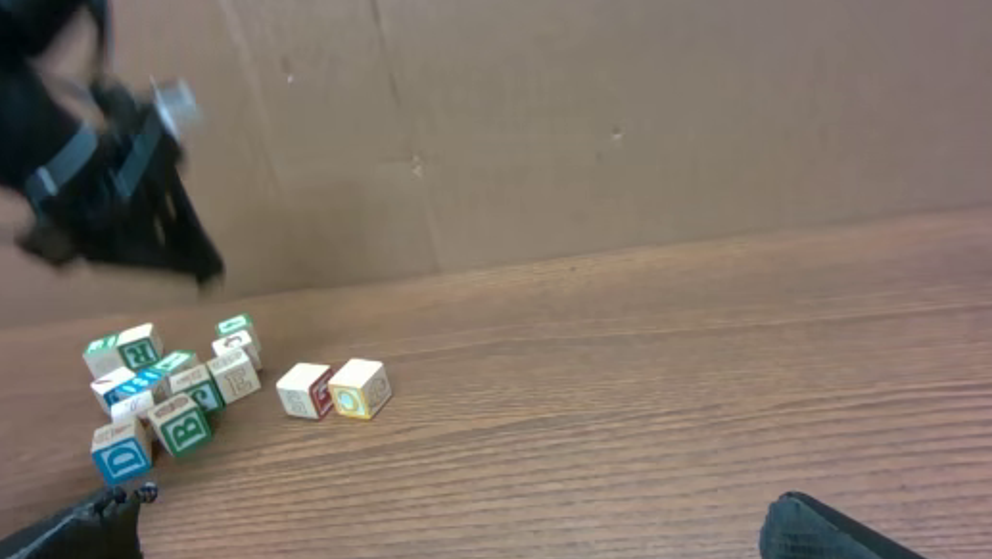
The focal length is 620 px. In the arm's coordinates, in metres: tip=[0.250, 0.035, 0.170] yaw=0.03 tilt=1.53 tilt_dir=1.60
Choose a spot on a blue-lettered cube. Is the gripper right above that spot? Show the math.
Blue-lettered cube: at (119, 438)
Spot straight below the gripper: below the picture
Gap right in the picture ≈ -0.279 m
Gap up in the picture ≈ 0.270 m
Picture right, in the arm's axes = (cos(yaw), sin(yaw)) = (cos(0.03), sin(0.03)) = (1.000, 0.030)
Picture up, in the arm's axes = (-sin(yaw), cos(yaw)) = (-0.030, 1.000)
Move = gap right × picture right + gap up × picture up = -0.279 × (1.000, 0.030) + 0.270 × (-0.030, 1.000) = (-0.287, 0.262) m
Target = tip + move = (0.250, 0.035) + (-0.287, 0.262) = (-0.037, 0.297) m
Length of the move = √((-0.287)² + 0.262²) = 0.389 m
Lined up (within 0.02 m)? 0.389 ≥ 0.02, so no
